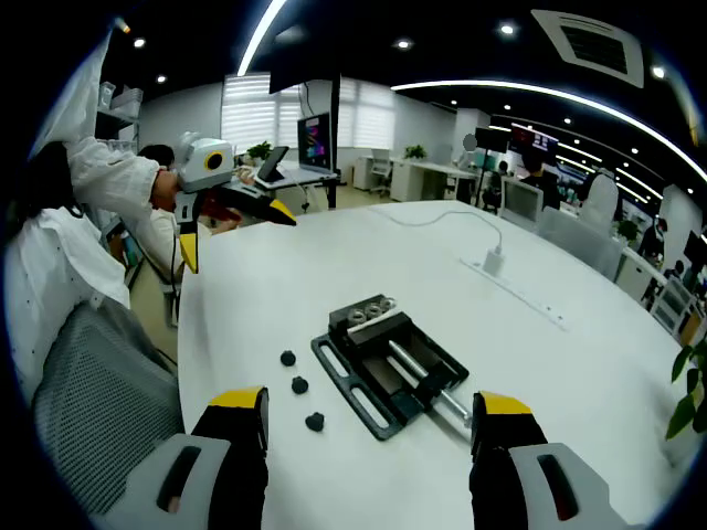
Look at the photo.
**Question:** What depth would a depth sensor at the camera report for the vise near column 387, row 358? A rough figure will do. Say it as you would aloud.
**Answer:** Two hundred forty millimetres.

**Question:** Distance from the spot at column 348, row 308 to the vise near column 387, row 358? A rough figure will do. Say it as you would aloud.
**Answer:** Seventy-seven millimetres.

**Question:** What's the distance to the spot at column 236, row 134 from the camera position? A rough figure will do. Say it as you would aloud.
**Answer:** Three thousand one hundred thirty-three millimetres.

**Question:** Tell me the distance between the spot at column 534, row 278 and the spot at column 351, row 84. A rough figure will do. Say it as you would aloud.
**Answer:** Five thousand ninety-two millimetres.

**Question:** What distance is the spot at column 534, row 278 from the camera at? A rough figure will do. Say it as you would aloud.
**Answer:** Four hundred seventy-four millimetres.

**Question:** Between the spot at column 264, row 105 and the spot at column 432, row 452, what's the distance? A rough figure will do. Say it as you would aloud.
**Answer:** Four thousand eight hundred sixty-five millimetres.

